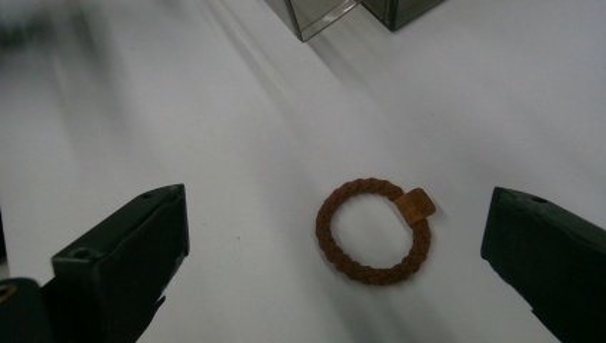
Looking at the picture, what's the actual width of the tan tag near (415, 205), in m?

0.015m

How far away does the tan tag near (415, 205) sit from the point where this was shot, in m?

0.147m

